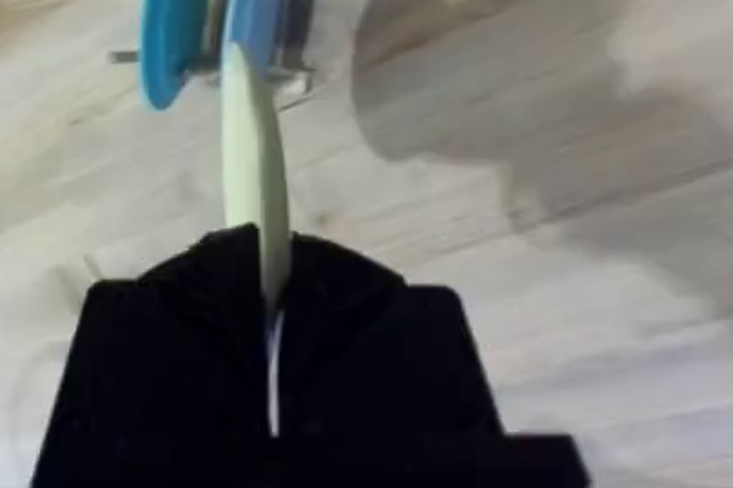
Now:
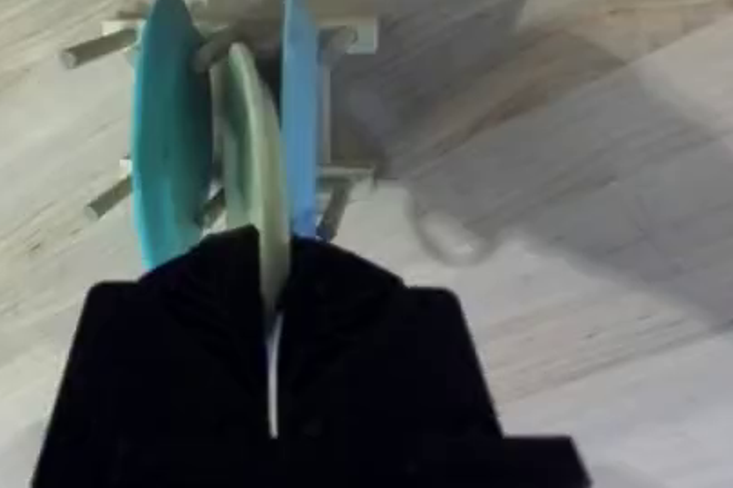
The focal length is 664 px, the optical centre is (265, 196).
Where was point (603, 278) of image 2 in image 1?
[468, 173]
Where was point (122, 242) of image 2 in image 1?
[140, 123]
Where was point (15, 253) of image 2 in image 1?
[61, 124]
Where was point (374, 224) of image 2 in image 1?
[315, 120]
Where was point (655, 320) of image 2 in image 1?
[503, 209]
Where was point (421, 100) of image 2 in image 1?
[354, 31]
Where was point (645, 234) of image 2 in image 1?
[497, 142]
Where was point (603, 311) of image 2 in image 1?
[468, 199]
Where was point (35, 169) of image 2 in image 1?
[86, 61]
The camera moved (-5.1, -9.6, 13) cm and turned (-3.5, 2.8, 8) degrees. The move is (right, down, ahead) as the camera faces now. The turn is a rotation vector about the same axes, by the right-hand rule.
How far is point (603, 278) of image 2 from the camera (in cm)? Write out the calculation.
Match in image 1: (468, 173)
Lens distortion: small
With the camera's turn undone = (468, 173) rotated by (3.5, -2.8, -8) degrees = (426, 107)
Parallax in x = 426 − 603 = -177 px
Pixels from centre = 426 − 265 = 161 px
Depth = (focal length × move right − pixels from centre × move ahead) / parallax = (664 × (-5.1) − 161 × 13) / (-177) = (-3386.4 − 2093) / (-177) = -5479.4 / (-177) = 31.0 cm
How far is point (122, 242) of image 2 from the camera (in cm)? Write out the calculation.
Match in image 1: (140, 123)
Lens distortion: small
With the camera's turn undone = (140, 123) rotated by (3.5, -2.8, -8) degrees = (93, 102)
Parallax in y = 102 − 242 = -140 px
Pixels from centre = 102 − 196 = -94 px
Depth = (focal length × move down − pixels from centre × move ahead) / parallax = (664 × (-9.6) − (-94) × 13) / (-140) = (-6374.4 − (-1222)) / (-140) = -5152.4 / (-140) = 36.8 cm
